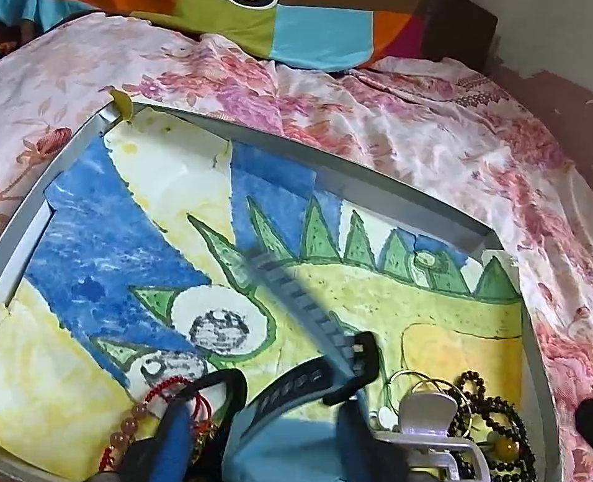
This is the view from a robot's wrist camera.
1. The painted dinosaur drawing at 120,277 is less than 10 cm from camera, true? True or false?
False
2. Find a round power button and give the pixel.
Round power button not visible
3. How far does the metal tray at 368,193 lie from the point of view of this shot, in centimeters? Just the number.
31.1
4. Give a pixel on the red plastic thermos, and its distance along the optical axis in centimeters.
Not in the image
